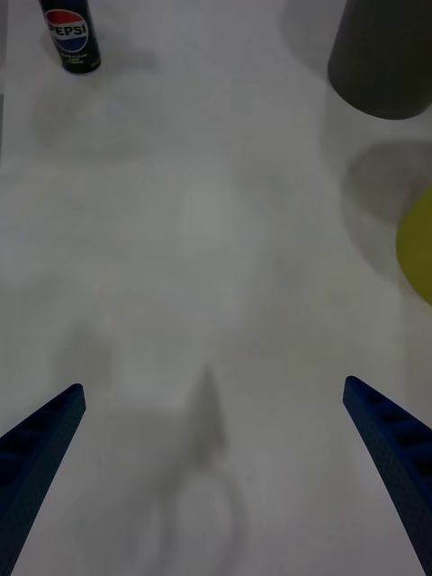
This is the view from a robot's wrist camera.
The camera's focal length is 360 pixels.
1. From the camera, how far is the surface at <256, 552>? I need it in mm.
The depth is 276 mm.
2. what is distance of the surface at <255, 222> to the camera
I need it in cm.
Roughly 39.2 cm.
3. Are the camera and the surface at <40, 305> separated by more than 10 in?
Yes.
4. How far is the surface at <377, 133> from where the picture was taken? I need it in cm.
It's about 47.7 cm away.
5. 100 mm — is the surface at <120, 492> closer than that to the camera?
No.
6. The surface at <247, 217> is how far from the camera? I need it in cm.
Depth: 39.4 cm.
